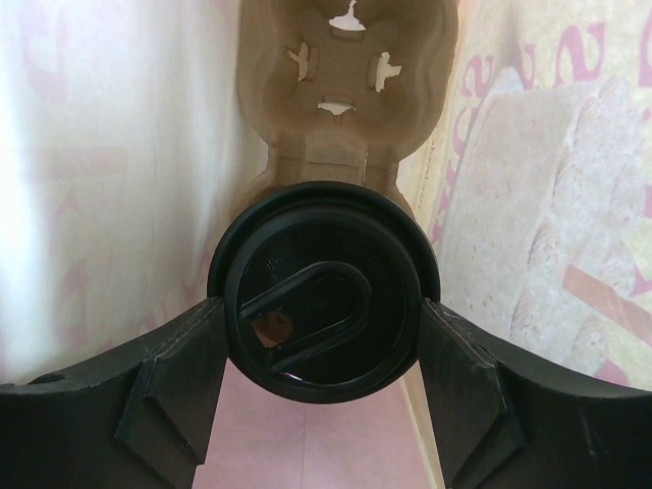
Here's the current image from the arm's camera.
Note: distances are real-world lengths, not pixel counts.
The estimated distance from the spot at (360, 86) to the spot at (598, 423) is 17.1cm.
From the viewpoint of this photo, the spot at (38, 469) is 5.4cm away.
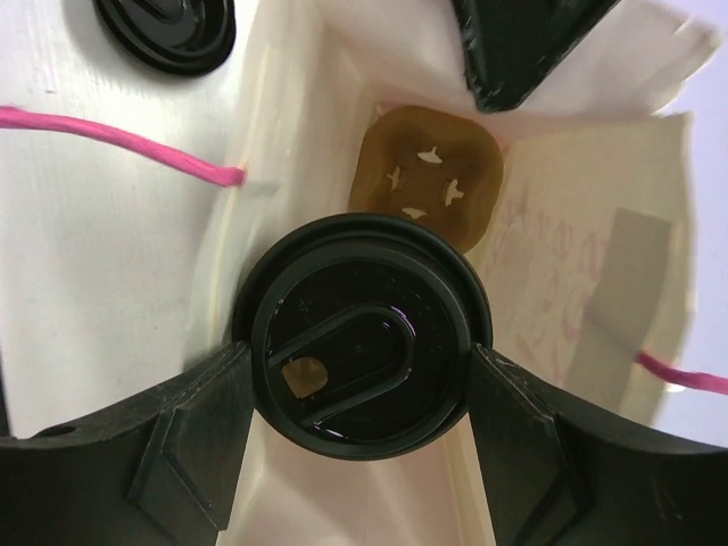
The estimated distance from the spot at (559, 56) to the spot at (706, 188) is 60.5cm.
From the viewpoint of this photo, the spot at (559, 56) is 12.1cm away.
